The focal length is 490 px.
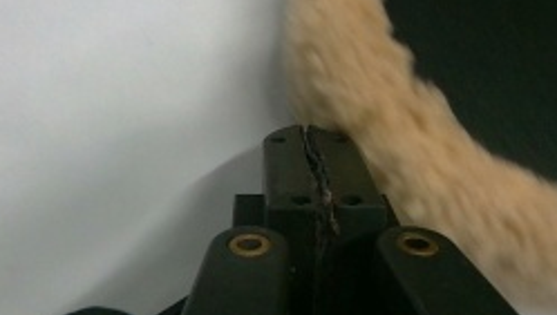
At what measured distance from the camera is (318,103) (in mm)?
111

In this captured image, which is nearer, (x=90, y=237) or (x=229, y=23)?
(x=90, y=237)

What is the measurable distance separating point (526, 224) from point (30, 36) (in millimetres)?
126

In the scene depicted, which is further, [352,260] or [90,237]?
[90,237]

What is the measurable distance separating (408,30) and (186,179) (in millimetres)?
72

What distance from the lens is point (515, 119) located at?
4.85 inches

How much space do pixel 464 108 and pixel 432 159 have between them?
23 millimetres

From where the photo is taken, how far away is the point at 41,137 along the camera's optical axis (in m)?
0.112

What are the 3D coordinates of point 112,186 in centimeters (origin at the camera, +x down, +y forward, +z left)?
(0.7, 10.9, 3.8)

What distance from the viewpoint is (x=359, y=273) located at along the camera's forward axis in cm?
8.0

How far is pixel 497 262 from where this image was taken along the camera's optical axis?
101mm

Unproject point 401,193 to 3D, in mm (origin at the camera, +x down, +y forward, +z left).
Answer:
(7, 102, -25)

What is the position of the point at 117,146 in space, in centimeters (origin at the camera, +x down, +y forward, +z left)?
(-0.3, 11.3, 3.8)

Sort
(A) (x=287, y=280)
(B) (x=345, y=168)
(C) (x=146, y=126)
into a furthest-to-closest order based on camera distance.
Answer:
(C) (x=146, y=126)
(B) (x=345, y=168)
(A) (x=287, y=280)

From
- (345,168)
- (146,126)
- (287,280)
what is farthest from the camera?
(146,126)

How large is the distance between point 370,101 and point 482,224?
0.116 ft

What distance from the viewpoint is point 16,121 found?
0.369 feet

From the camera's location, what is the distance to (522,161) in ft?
0.379

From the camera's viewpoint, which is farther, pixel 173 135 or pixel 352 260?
pixel 173 135

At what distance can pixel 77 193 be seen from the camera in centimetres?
10.8

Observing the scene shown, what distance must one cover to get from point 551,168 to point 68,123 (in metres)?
0.115

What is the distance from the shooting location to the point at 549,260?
10.1 cm

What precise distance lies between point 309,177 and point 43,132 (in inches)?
2.60
